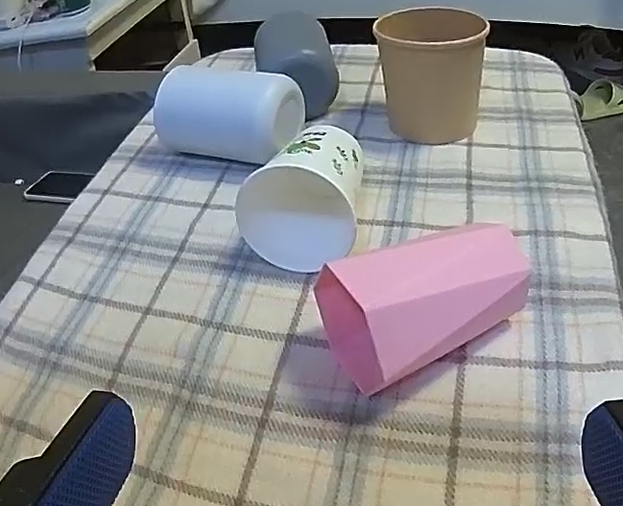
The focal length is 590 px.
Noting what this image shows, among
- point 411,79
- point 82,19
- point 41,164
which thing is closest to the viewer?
point 411,79

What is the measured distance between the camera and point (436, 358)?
0.272m

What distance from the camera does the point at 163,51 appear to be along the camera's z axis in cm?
138.0

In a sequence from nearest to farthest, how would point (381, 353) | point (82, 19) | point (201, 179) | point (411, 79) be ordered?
point (381, 353) < point (411, 79) < point (201, 179) < point (82, 19)

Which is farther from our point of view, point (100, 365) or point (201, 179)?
point (201, 179)

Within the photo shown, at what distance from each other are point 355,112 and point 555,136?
170mm

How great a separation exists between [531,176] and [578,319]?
0.454ft

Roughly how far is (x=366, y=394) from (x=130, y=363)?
0.439 feet

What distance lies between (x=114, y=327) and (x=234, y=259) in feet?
0.287

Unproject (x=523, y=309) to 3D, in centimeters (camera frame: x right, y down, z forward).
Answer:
(11.7, 3.2, 31.3)

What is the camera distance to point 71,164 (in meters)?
0.839

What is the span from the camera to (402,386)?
28.8 cm

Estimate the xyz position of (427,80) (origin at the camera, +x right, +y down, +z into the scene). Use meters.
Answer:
(0.083, -0.126, 0.413)

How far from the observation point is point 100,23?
0.964 meters

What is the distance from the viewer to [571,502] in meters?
0.225

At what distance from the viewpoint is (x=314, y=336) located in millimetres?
319

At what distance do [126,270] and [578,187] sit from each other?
31.7 centimetres

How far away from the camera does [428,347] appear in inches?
10.31

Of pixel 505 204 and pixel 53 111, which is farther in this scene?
pixel 53 111

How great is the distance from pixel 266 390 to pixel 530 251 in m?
0.179

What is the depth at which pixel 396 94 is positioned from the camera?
0.436m

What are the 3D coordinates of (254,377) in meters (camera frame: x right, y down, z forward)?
(-0.030, 0.065, 0.304)

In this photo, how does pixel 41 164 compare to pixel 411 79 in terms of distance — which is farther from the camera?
pixel 41 164
